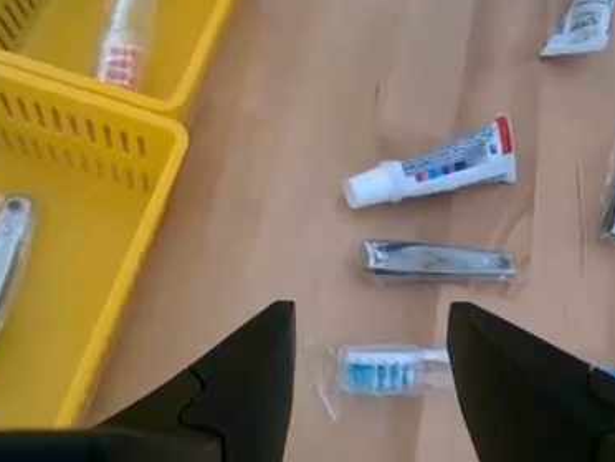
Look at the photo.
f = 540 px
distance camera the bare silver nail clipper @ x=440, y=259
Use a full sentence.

From the lens, the bare silver nail clipper @ x=440, y=259 is about 25.7 centimetres away.

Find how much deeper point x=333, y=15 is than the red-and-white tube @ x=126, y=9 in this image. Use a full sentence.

Depth-wise, point x=333, y=15 exceeds the red-and-white tube @ x=126, y=9 by 6.5 centimetres.

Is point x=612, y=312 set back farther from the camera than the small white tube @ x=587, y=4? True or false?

False

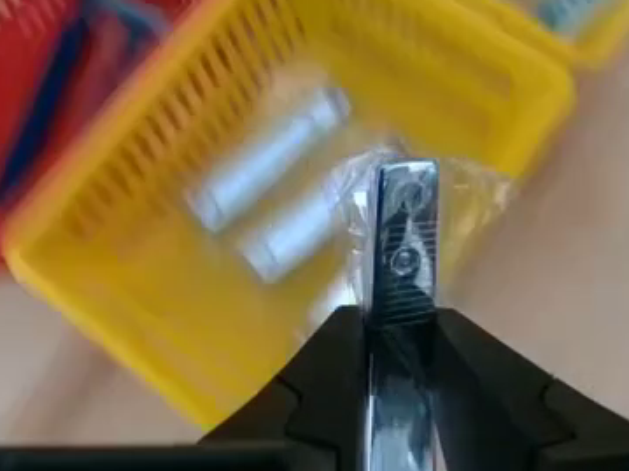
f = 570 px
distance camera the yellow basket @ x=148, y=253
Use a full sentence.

From the lens, the yellow basket @ x=148, y=253 is about 22.9 centimetres away.

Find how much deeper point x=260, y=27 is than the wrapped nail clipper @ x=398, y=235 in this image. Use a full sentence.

Depth-wise, point x=260, y=27 exceeds the wrapped nail clipper @ x=398, y=235 by 12.0 centimetres.

